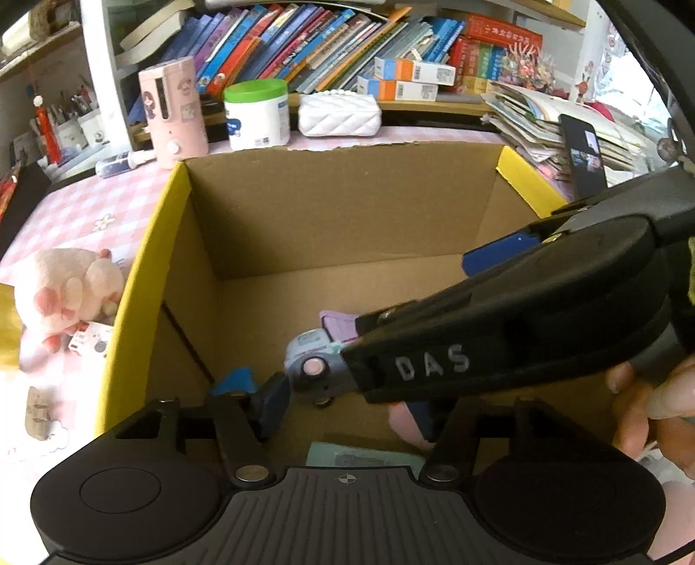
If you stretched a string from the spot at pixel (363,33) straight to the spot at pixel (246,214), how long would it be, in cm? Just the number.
49.2
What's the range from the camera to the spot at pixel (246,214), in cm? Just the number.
22.2
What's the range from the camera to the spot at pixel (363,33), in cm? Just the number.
44.6
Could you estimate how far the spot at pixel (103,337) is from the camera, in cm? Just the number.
20.8
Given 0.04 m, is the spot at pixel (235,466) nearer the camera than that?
Nope
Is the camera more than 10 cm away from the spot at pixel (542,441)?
Nope
